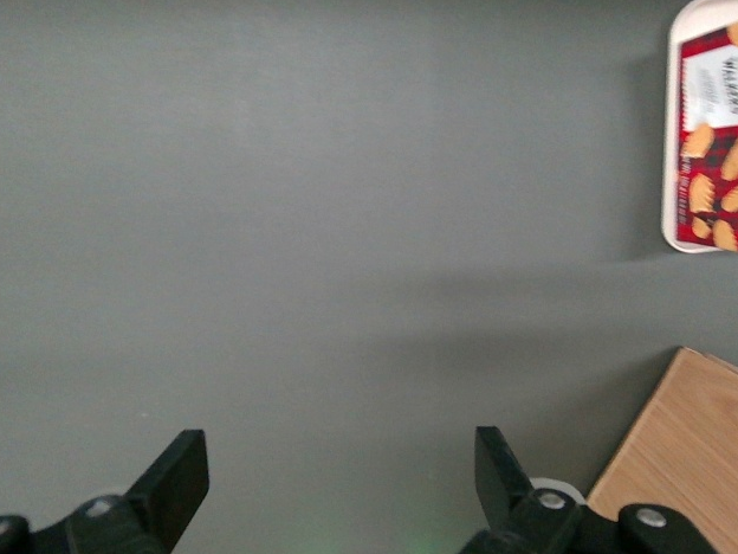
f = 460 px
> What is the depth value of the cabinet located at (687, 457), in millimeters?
499 millimeters
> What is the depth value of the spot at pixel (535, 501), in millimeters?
102 millimeters
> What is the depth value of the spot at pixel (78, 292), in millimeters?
564 millimeters
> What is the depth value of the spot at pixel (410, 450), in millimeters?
609 millimeters
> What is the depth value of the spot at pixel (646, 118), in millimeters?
505 millimeters
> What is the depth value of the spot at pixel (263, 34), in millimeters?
493 millimeters
